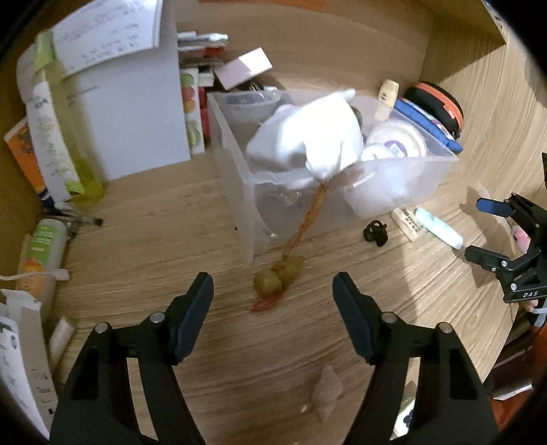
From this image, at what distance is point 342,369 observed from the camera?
10.6cm

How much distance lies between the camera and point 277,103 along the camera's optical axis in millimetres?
223

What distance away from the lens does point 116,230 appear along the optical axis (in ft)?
0.529

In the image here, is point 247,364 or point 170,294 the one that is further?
point 170,294

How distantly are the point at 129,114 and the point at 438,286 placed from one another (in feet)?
1.168

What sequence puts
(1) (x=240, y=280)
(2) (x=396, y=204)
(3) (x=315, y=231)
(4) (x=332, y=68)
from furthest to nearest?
1. (4) (x=332, y=68)
2. (2) (x=396, y=204)
3. (3) (x=315, y=231)
4. (1) (x=240, y=280)

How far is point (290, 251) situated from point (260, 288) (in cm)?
4.4

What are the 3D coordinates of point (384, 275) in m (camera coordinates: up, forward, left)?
(-0.045, 0.154, -0.092)

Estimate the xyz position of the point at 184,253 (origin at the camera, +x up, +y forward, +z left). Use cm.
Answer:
(-2.5, 15.5, 7.0)

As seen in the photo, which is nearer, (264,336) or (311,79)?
(264,336)

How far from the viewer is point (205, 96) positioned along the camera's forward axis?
0.676ft

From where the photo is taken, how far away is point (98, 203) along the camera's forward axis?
18.1 centimetres

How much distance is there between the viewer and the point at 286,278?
0.136m

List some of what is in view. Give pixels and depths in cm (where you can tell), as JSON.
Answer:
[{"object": "white cloth pouch", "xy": [308, 137], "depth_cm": 9.6}, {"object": "wooden worktop", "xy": [154, 240], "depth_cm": 16.0}, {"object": "red cord", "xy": [266, 304]}]

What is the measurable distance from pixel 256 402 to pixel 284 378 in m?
0.024

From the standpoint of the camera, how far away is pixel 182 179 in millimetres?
212

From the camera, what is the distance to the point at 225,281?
144mm

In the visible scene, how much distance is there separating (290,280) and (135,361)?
126 mm
